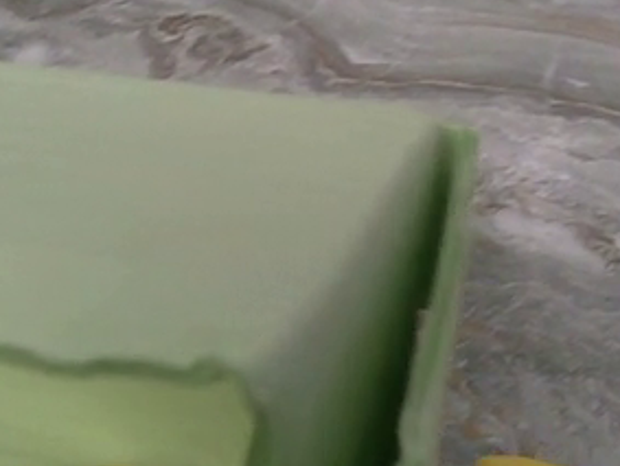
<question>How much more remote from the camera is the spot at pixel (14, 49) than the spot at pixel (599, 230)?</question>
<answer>6.9 cm.</answer>
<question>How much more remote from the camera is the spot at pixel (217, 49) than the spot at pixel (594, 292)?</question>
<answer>8.7 cm.</answer>
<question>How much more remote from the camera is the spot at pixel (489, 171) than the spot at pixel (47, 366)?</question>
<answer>22.0 cm.</answer>
